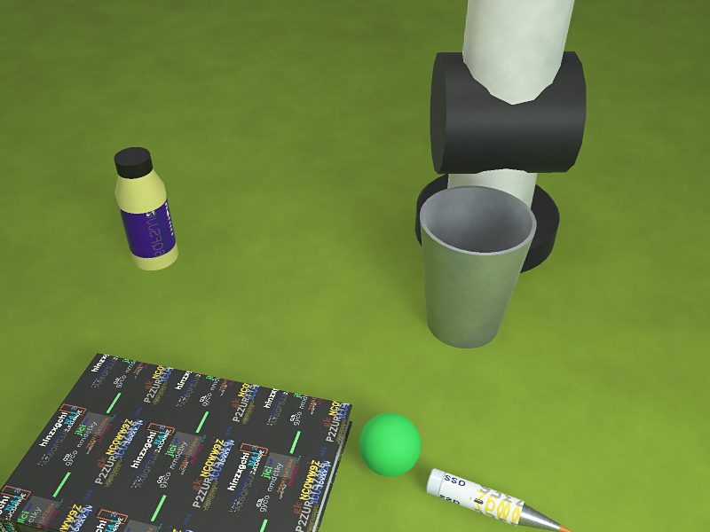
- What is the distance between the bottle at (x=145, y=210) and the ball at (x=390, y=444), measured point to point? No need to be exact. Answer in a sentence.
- The estimated distance from the ball at (x=390, y=444) to the bottle at (x=145, y=210) is 30 cm.
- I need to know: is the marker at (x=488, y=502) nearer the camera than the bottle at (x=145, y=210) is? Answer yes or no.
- Yes
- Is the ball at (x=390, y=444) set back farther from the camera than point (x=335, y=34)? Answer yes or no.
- No
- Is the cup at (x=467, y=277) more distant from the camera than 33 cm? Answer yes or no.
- Yes
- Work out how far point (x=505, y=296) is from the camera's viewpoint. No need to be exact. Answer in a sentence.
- The z-distance from the camera to point (x=505, y=296) is 55 cm.
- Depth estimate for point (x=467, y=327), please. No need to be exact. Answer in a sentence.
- The range from the camera to point (x=467, y=327) is 57 cm.
